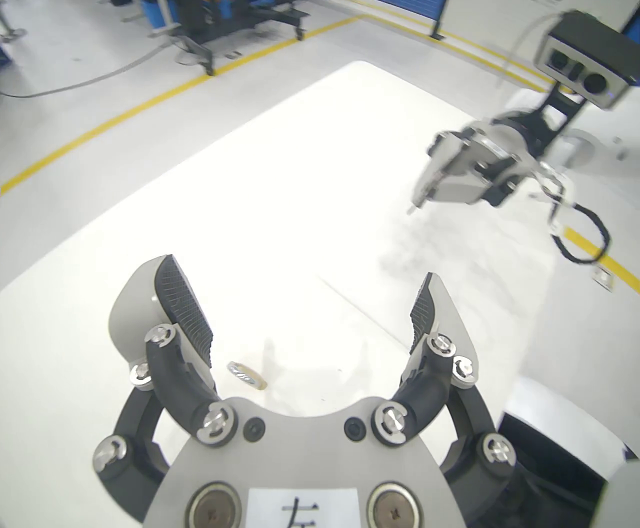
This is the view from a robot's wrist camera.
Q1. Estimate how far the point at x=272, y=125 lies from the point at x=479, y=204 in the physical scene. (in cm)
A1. approximately 41.2 cm

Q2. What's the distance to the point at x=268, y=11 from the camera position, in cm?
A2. approximately 207.3 cm

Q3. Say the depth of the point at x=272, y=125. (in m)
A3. approximately 0.459 m

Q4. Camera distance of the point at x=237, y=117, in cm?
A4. approximately 162.3 cm

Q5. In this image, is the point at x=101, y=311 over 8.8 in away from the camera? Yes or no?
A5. yes

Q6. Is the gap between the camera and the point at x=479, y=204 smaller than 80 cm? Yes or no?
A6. yes

